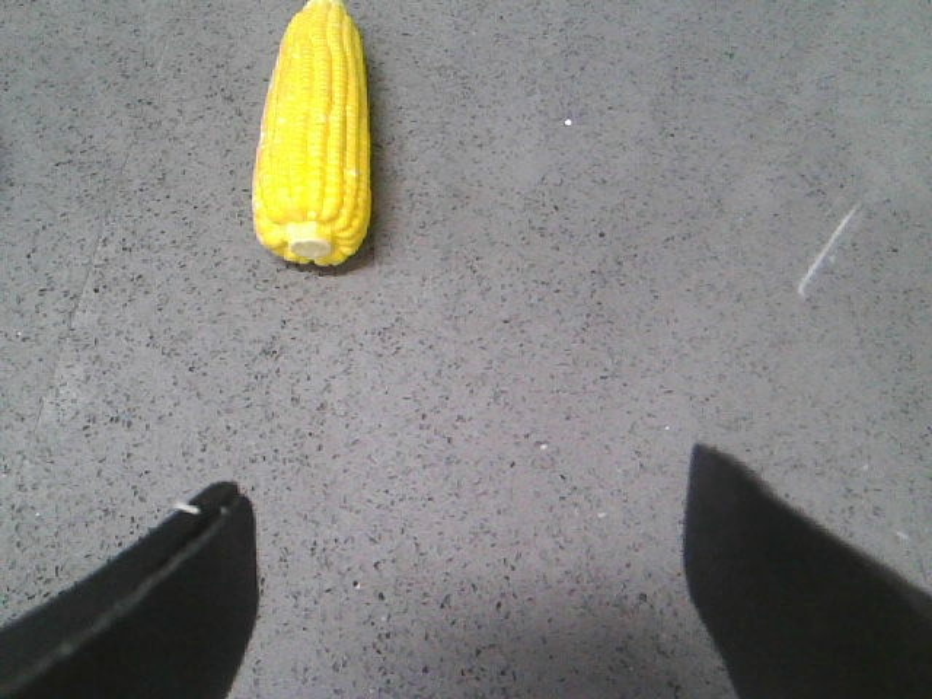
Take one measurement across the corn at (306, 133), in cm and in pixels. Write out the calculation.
Real span ≈ 5.0 cm
Opposite edges: (261, 133), (370, 133)
Span in the image = 370 − 261 = 109 px
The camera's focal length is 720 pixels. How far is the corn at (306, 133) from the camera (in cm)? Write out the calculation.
Depth = focal length × real span / span in the image = 720 × 5.0 / 109 = 33.0 cm
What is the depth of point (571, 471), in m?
0.286
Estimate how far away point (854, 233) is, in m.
0.367
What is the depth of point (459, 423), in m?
0.294
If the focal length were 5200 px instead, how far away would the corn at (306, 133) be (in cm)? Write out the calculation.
Depth = focal length × real span / span in the image = 5200 × 5.0 / 109 = 238.5 cm
